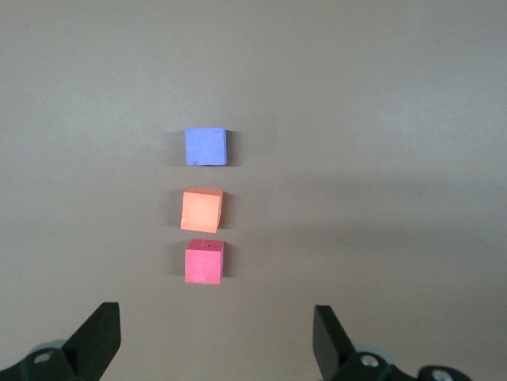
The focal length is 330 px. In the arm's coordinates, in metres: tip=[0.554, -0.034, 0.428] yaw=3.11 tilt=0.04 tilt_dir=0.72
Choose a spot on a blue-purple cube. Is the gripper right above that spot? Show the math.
Blue-purple cube: pixel (205, 142)
Where the gripper would land: (239, 205)
Gap right in the image ≈ -0.049 m
Gap up in the image ≈ 0.109 m
Image right, in the arm's axes = (cos(yaw), sin(yaw)) = (cos(3.11), sin(3.11)) = (-1.000, 0.032)
Image up, in the arm's axes = (-sin(yaw), cos(yaw)) = (-0.032, -1.000)
Move = gap right × image right + gap up × image up = -0.049 × (-1.000, 0.032) + 0.109 × (-0.032, -1.000) = (0.046, -0.111) m
Target = tip + move = (0.554, -0.034) + (0.046, -0.111) = (0.600, -0.145) m
Length of the move = √(0.046² + (-0.111)²) = 0.120 m
Lined up (within 0.02 m)? 0.120 ≥ 0.02, so no
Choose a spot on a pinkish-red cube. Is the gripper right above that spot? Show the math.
Pinkish-red cube: pixel (204, 263)
Where the gripper would land: (239, 205)
Gap right in the image ≈ -0.060 m
Gap up in the image ≈ -0.090 m
Image right, in the arm's axes = (cos(yaw), sin(yaw)) = (cos(3.11), sin(3.11)) = (-1.000, 0.032)
Image up, in the arm's axes = (-sin(yaw), cos(yaw)) = (-0.032, -1.000)
Move = gap right × image right + gap up × image up = -0.060 × (-1.000, 0.032) + (-0.090) × (-0.032, -1.000) = (0.063, 0.088) m
Target = tip + move = (0.554, -0.034) + (0.063, 0.088) = (0.617, 0.054) m
Length of the move = √(0.063² + 0.088²) = 0.108 m
Lined up (within 0.02 m)? 0.108 ≥ 0.02, so no
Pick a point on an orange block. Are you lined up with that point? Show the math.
Orange block: pixel (202, 203)
Where the gripper would land: (239, 205)
Gap right in the image ≈ -0.059 m
Gap up in the image ≈ 0.011 m
Image right, in the arm's axes = (cos(yaw), sin(yaw)) = (cos(3.11), sin(3.11)) = (-1.000, 0.032)
Image up, in the arm's axes = (-sin(yaw), cos(yaw)) = (-0.032, -1.000)
Move = gap right × image right + gap up × image up = -0.059 × (-1.000, 0.032) + 0.011 × (-0.032, -1.000) = (0.059, -0.013) m
Target = tip + move = (0.554, -0.034) + (0.059, -0.013) = (0.613, -0.047) m
Length of the move = √(0.059² + (-0.013)²) = 0.060 m
Lined up (within 0.02 m)? 0.060 ≥ 0.02, so no
